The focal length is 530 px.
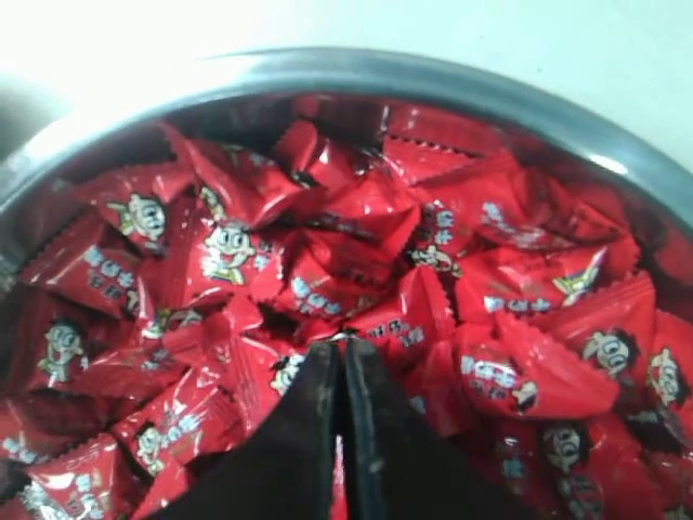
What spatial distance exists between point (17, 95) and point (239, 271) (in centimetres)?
8.5

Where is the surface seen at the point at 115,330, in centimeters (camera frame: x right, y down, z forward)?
(-6.3, 2.6, 14.8)

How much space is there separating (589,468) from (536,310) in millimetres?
36

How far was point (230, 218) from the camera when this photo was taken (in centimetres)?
12.0

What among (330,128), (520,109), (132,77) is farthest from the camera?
(132,77)

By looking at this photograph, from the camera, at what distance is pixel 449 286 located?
0.442 feet

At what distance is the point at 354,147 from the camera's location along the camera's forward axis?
127 mm

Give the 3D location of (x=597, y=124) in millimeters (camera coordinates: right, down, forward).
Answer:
(45, -20, 97)

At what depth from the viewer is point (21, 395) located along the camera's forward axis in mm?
146

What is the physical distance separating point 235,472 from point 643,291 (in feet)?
0.31

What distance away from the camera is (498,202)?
10.3 cm

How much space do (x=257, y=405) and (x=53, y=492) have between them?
0.07 meters

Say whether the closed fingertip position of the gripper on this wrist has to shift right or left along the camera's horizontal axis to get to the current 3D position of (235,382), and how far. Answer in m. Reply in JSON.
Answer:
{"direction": "left", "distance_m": 0.026}

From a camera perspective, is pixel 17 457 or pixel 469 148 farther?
pixel 17 457

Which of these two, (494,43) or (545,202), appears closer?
(545,202)

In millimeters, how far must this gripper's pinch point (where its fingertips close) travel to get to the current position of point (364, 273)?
24

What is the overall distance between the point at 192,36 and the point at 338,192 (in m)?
0.06

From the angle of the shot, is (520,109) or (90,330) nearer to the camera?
(520,109)

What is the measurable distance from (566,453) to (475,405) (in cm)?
2.2

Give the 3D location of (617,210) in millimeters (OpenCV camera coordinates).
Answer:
(55, -5, 108)

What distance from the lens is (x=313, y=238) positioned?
0.384ft

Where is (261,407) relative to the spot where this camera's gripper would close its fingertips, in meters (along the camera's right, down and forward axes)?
(-0.019, 0.008, 0.006)

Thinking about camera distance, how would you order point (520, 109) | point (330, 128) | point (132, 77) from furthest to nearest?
point (132, 77)
point (330, 128)
point (520, 109)

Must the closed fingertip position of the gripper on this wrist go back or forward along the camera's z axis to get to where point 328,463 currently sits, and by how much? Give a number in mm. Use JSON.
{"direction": "back", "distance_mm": 47}

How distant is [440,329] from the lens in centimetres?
13.5

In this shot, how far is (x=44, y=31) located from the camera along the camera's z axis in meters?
0.15

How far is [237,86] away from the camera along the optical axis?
0.345ft
